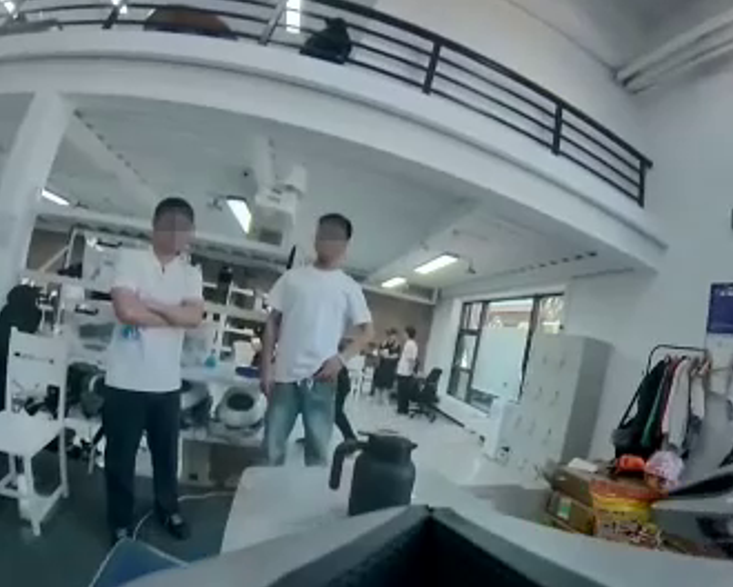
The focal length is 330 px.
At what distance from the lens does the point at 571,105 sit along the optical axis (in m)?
2.691

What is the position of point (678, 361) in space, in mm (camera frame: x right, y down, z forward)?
(2450, 465, 1935)

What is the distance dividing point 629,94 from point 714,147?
1359mm

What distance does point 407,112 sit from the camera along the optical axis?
6.968ft

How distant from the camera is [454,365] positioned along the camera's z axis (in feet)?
18.348

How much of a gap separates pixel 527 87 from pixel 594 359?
2764 mm

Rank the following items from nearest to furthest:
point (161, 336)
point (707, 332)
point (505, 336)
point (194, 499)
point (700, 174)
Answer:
point (161, 336), point (194, 499), point (707, 332), point (700, 174), point (505, 336)

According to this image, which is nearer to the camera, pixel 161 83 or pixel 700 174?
pixel 161 83

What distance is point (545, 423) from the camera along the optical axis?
10.421 feet

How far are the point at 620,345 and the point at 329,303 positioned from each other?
3131 mm

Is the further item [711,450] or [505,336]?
[505,336]

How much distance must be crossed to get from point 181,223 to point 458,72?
2455 mm

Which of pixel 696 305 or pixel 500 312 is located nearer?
pixel 696 305

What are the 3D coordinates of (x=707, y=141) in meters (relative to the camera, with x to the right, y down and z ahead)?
(3.272, -1.699, 2.244)

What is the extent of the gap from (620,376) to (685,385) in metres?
1.055

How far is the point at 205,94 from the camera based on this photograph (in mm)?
1981

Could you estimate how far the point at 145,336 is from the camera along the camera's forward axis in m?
1.395

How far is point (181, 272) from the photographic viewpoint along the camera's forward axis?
154.5 centimetres

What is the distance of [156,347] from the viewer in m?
1.422

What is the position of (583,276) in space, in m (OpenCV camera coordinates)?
(2.677, -0.278, 3.680)

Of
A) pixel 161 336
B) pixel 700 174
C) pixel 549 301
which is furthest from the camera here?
pixel 549 301

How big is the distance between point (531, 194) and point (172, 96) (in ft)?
8.437

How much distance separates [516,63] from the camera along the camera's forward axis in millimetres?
2757
